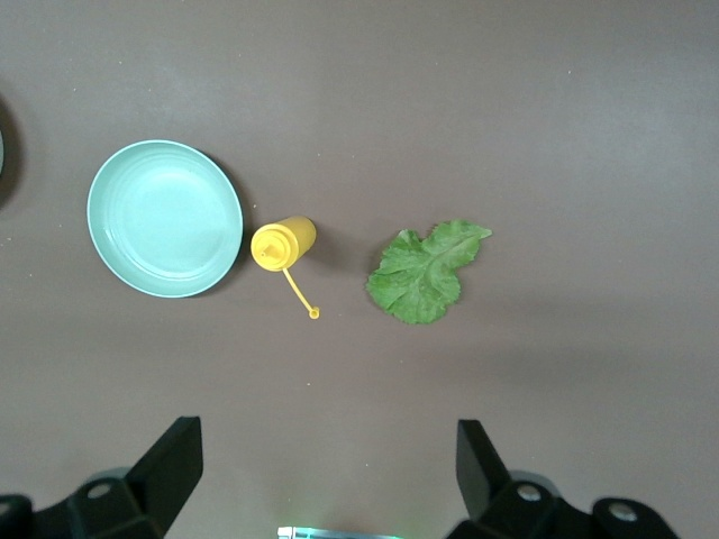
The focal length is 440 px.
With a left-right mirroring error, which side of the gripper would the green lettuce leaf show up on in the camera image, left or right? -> left
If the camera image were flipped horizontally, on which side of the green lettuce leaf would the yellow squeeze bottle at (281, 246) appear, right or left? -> right
